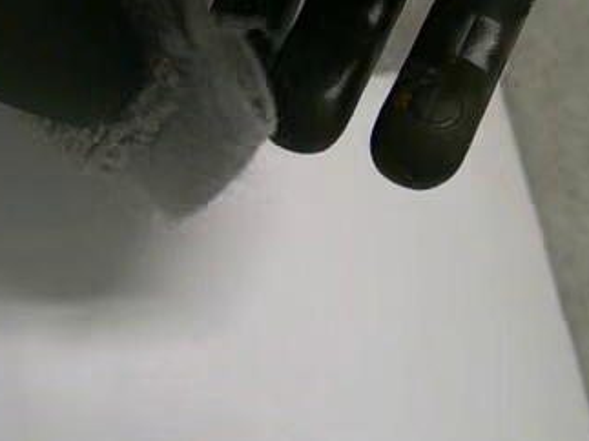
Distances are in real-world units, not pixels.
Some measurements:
d(point 520,194, point 334,299) - 29.2 cm
camera proximity point 299,354 vs point 473,328 - Point 299,354
viewer distance to point 464,310 - 45.6 cm
camera depth of point 329,170 - 38.1 cm
estimated 3D distance, point 464,310 to point 473,328 - 1.4 cm
